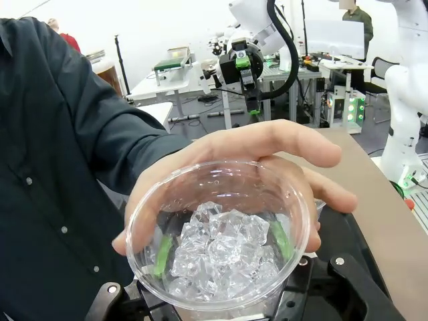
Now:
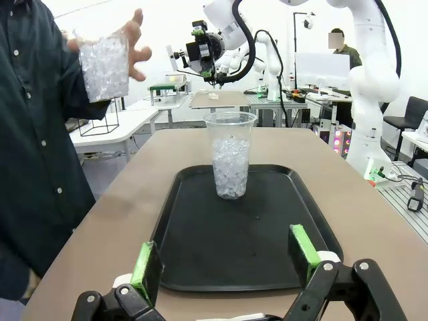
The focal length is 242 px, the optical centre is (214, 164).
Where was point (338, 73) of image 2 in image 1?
[352, 41]
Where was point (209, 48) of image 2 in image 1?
[252, 72]
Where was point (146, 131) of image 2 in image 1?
hidden
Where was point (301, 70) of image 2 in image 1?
[313, 37]
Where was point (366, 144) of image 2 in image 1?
[403, 151]
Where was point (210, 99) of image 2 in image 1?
hidden
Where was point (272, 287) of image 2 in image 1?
out of view
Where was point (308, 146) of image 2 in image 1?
[350, 161]
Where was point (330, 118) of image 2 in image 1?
[343, 85]
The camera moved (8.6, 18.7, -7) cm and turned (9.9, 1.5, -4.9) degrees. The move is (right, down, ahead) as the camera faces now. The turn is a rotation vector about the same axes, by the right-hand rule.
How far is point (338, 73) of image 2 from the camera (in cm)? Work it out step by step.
Match in image 1: (352, 41)
Lens distortion: too large to triangulate
Estimated depth ~ 200.1 cm
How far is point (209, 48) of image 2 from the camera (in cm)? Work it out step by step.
Match in image 1: (252, 72)
Lens distortion: too large to triangulate
Estimated depth ~ 54.7 cm
